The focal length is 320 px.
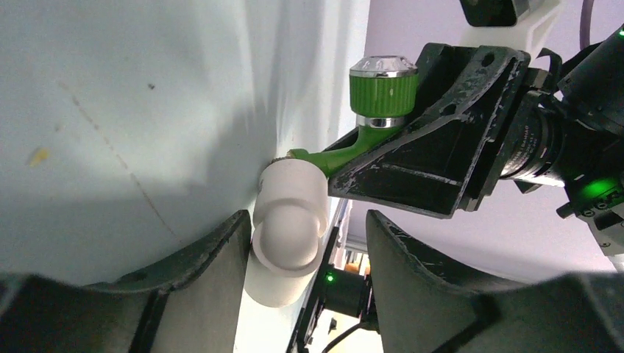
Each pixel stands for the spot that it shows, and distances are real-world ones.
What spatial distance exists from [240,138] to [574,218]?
766 mm

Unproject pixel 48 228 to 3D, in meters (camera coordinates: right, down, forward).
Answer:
(-0.053, 0.010, 0.063)

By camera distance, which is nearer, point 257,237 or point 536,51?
point 257,237

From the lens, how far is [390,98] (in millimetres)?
169

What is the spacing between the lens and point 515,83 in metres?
0.166

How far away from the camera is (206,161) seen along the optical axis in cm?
11.5

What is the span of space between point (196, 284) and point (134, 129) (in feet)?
0.137

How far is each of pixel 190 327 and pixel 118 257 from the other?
30 mm

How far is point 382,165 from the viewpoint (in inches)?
7.07

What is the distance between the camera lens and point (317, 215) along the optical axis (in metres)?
0.150

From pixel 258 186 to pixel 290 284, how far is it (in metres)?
0.054

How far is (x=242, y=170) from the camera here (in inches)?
5.75

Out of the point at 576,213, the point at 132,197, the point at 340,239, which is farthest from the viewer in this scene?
the point at 340,239

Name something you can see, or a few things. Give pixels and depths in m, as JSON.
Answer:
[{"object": "green faucet", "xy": [382, 95], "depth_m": 0.169}, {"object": "short white pipe fitting", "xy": [288, 224], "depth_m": 0.138}]

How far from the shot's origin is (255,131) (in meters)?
0.152

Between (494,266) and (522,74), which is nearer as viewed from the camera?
(522,74)

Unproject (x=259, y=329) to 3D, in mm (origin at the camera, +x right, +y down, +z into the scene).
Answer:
(-40, 112, 232)

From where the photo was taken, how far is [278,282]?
0.479 ft
